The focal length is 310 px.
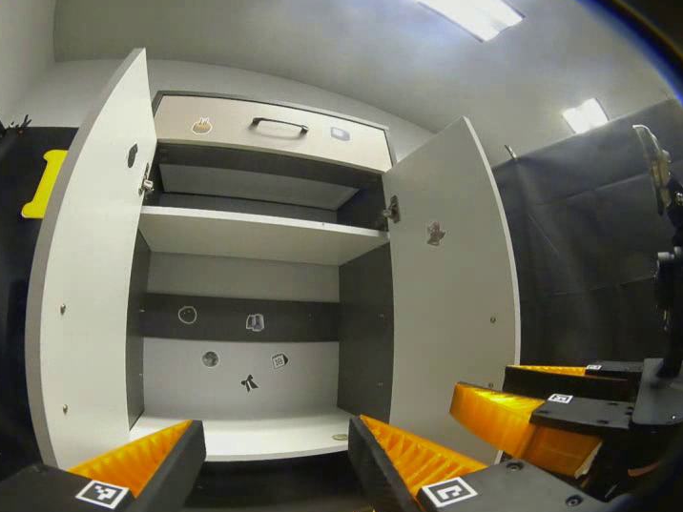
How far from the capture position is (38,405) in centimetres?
10.2

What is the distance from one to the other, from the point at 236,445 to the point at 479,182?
61.2 centimetres

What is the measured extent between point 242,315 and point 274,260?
17.8cm

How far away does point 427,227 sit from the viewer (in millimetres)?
501

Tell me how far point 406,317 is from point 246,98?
615mm

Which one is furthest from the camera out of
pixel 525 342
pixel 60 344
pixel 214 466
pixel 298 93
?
pixel 298 93

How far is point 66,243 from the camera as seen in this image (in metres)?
0.169

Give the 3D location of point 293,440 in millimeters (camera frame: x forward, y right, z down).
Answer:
(456, -70, 381)

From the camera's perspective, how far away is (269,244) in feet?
2.099

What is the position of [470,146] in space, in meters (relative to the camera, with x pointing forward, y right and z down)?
(0.414, 0.206, -0.190)

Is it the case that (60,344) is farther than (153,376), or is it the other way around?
(153,376)

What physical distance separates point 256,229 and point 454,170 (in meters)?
0.367

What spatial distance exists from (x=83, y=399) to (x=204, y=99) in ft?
2.162

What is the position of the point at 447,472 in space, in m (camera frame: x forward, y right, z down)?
(0.082, 0.047, 0.089)

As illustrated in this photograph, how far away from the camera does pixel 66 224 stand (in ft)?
0.547

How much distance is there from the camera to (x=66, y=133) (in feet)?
2.401

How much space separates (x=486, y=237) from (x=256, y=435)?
21.82 inches

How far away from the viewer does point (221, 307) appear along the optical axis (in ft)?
2.219

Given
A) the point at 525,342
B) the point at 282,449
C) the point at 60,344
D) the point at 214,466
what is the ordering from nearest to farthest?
the point at 60,344, the point at 282,449, the point at 214,466, the point at 525,342

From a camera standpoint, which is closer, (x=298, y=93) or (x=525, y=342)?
(x=525, y=342)

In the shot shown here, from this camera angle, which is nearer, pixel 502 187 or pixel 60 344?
pixel 60 344

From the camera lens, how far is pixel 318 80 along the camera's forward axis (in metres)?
1.740

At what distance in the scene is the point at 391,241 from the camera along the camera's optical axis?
59.9 cm
